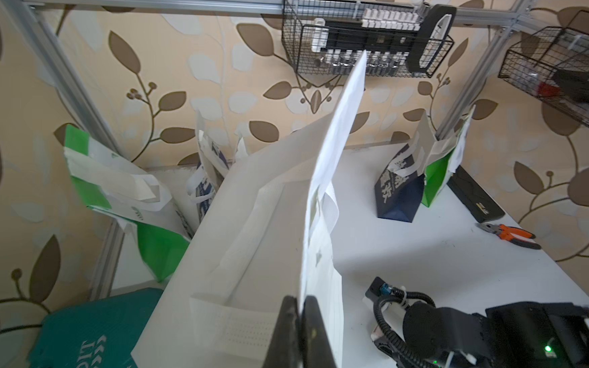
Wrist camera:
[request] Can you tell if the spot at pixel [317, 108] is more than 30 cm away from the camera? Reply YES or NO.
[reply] YES
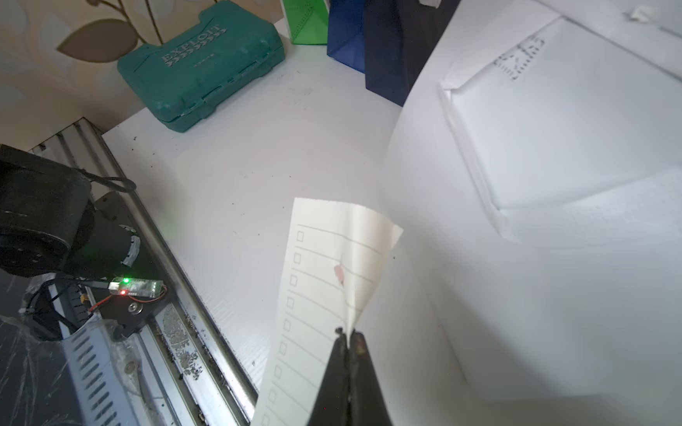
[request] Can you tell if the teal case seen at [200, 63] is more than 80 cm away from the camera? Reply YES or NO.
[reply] NO
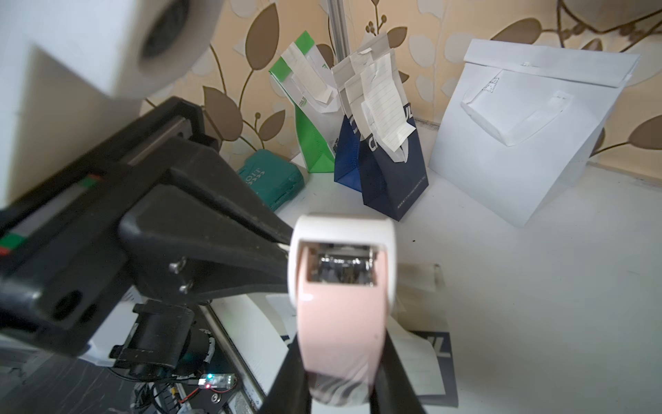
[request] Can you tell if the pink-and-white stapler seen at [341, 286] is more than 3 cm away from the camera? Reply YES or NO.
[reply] YES
